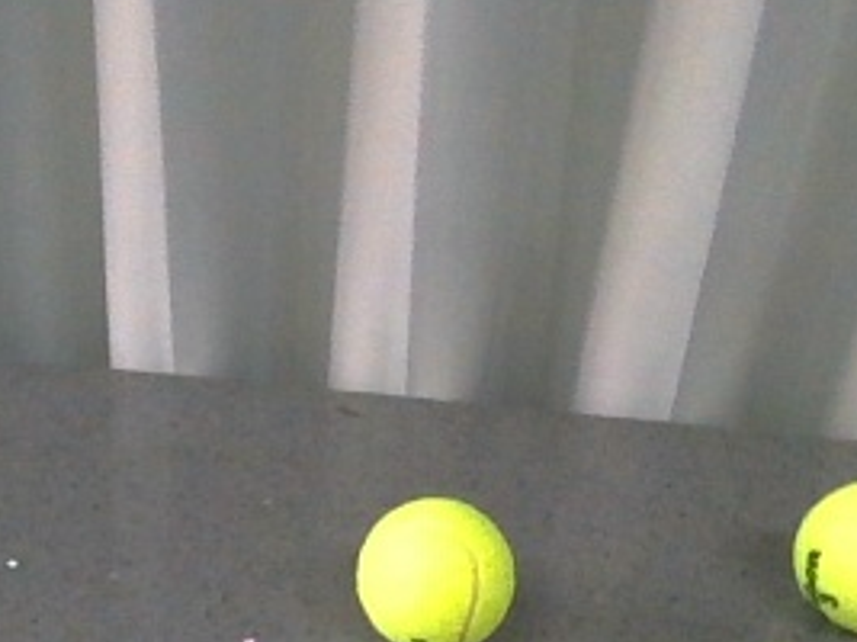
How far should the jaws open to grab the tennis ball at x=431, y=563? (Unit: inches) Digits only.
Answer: 2.5
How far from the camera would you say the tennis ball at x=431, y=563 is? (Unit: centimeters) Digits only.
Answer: 52.5
